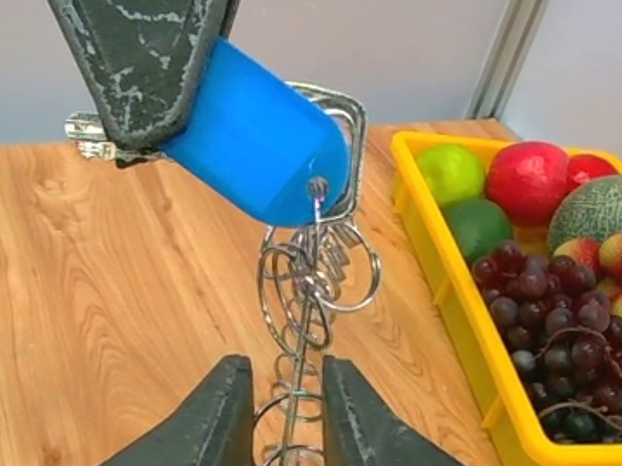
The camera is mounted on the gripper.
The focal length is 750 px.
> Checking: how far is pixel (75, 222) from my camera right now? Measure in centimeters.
61.1 centimeters.
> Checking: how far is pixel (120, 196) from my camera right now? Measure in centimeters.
It's 64.9 centimeters away.
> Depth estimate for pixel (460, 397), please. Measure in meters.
The depth is 0.544 meters.
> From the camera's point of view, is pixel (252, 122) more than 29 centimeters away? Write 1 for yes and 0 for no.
0
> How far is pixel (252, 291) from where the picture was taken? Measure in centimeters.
Looks like 58.9 centimeters.
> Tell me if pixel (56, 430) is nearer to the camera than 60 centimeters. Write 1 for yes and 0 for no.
1
